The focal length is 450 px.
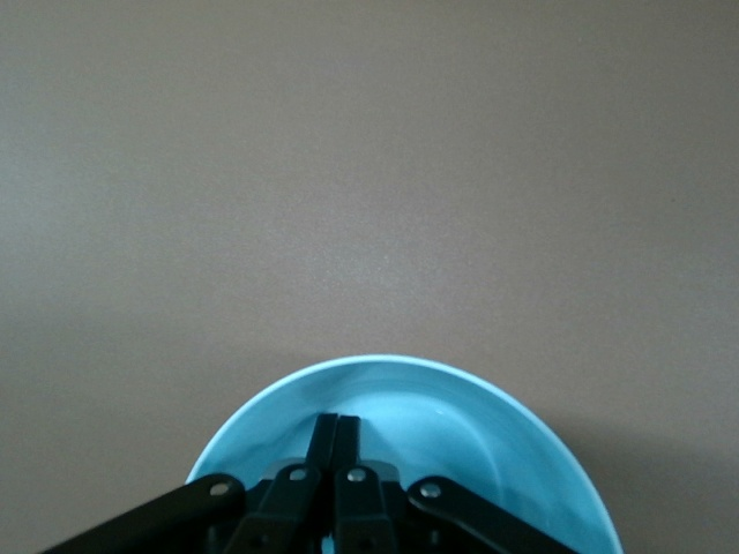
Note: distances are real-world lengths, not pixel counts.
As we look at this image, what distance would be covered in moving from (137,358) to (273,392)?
3.39 inches

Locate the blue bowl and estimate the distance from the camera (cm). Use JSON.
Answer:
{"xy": [463, 423], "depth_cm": 15.7}

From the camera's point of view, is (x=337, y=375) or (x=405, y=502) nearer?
(x=405, y=502)

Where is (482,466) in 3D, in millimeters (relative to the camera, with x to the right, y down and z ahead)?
(38, 66, 156)

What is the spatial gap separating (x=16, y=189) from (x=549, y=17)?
0.839ft

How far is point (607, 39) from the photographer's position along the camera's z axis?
0.624ft

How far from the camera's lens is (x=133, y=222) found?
0.20 meters

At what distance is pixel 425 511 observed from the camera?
104 mm

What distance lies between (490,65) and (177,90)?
0.14m

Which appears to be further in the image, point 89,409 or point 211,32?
point 211,32

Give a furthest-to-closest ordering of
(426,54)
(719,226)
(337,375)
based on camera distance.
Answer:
(426,54) > (719,226) > (337,375)

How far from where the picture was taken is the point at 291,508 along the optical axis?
101 mm

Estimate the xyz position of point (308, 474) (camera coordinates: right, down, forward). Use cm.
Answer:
(-1.7, 5.2, 11.7)

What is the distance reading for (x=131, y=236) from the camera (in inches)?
7.81

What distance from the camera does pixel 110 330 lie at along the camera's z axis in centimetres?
19.2

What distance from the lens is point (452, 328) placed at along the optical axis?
0.584 feet

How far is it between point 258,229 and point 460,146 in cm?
9.3

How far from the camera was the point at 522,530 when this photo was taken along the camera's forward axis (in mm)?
95
